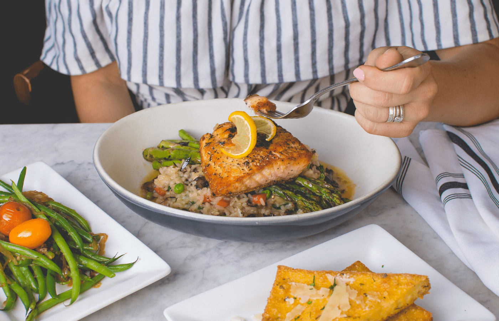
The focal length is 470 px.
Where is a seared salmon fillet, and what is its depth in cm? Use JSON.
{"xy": [252, 164], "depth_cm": 38.6}
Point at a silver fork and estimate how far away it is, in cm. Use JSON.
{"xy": [310, 102], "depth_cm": 42.4}
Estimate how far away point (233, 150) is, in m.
0.402
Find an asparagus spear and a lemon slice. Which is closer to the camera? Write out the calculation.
Asparagus spear: pixel (170, 154), depth ≈ 46.5 cm
Lemon slice: pixel (241, 136), depth ≈ 40.5 cm
Compare the depths: 40.5 < 46.5
Closer: lemon slice
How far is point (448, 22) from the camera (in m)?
0.567
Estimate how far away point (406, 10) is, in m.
0.594
